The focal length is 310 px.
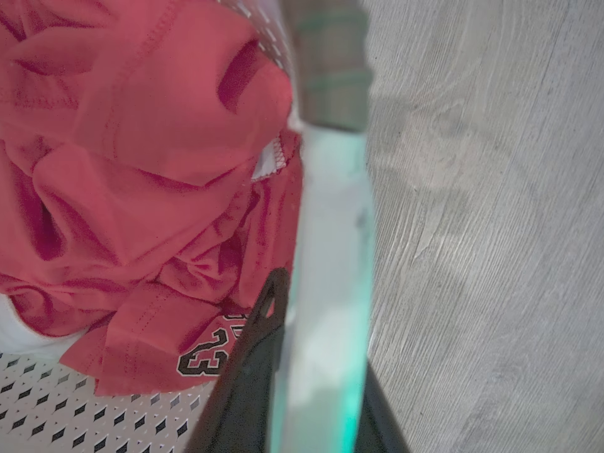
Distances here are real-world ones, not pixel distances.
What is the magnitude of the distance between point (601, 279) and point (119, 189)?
0.485 metres

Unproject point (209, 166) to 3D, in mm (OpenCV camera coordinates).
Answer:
(-46, -30, 151)

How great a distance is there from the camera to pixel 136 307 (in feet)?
0.603

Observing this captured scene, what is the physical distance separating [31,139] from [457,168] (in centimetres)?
36.6

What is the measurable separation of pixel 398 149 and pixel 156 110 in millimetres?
270

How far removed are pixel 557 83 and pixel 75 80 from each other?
0.429m

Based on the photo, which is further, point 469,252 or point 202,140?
point 469,252

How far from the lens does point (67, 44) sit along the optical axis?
142 mm

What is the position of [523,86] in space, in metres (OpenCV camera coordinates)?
(0.234, -0.148, 0.326)

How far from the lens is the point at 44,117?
143 millimetres

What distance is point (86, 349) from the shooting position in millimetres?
190

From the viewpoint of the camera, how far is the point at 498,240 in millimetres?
353

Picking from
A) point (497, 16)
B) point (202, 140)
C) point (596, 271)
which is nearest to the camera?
point (202, 140)

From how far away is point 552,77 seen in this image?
323mm

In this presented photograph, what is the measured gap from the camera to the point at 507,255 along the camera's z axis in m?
0.355

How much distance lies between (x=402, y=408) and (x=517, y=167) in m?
0.322

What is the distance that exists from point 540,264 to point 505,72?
0.216 metres

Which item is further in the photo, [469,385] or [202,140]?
[469,385]

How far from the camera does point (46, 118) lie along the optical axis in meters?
0.143

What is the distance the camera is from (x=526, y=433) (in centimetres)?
38.7

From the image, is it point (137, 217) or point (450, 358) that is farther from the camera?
point (450, 358)

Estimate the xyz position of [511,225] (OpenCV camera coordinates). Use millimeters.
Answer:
(234, -1, 350)

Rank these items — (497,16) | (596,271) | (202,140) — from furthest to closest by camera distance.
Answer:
(596,271) → (497,16) → (202,140)
